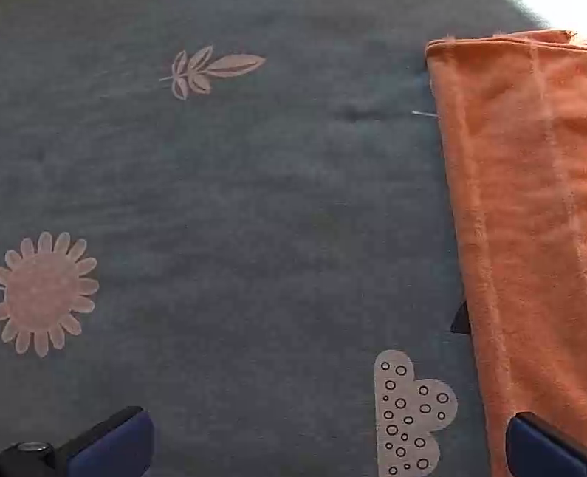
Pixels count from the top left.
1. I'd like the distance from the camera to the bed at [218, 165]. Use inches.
The depth is 22.1 inches.
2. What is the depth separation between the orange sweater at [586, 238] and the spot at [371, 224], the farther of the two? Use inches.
The spot at [371, 224] is 2.9 inches farther back.
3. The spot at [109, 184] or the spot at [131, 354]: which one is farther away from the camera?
It's the spot at [109, 184].
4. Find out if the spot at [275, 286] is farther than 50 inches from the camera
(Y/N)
N
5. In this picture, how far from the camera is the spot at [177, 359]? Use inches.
Its depth is about 19.2 inches.
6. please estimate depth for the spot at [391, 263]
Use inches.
About 19.3 inches.
